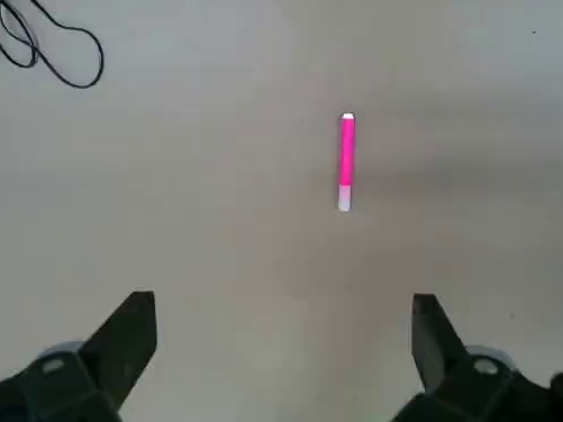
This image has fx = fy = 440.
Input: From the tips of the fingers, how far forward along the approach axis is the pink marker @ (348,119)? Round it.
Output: 43 cm
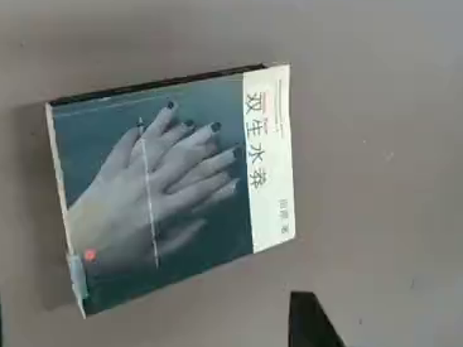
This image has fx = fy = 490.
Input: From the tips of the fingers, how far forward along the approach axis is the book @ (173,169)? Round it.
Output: 23 cm
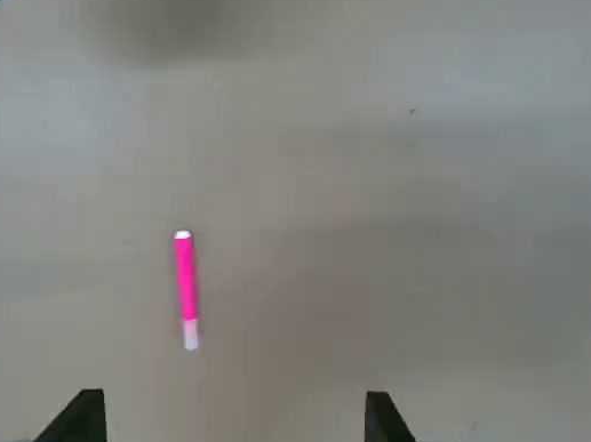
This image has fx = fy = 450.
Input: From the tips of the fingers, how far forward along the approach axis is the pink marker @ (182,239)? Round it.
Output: 31 cm
